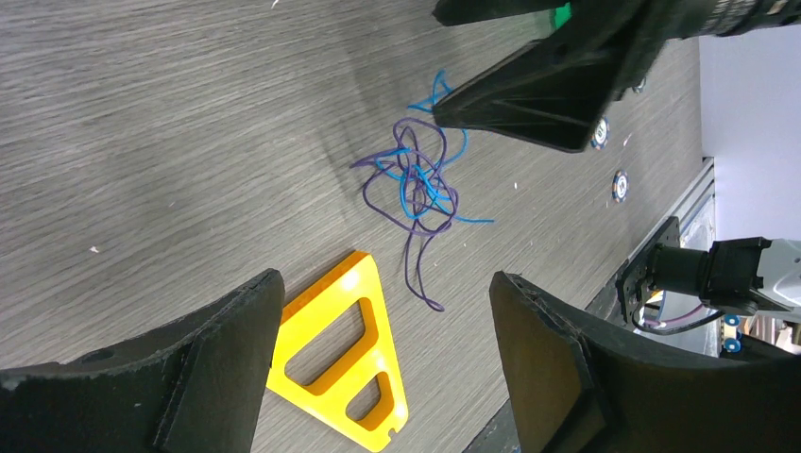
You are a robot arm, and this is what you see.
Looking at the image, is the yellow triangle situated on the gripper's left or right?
Left.

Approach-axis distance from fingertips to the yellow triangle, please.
0.049 meters.

